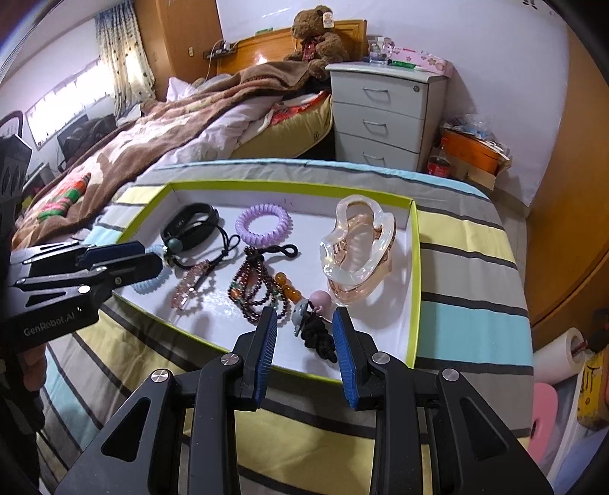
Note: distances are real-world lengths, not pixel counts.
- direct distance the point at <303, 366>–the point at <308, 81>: 1087 millimeters
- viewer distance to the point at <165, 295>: 179 millimeters
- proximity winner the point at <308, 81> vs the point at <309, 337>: the point at <309, 337>
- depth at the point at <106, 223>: 279 millimeters
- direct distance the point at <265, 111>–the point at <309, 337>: 856 millimeters
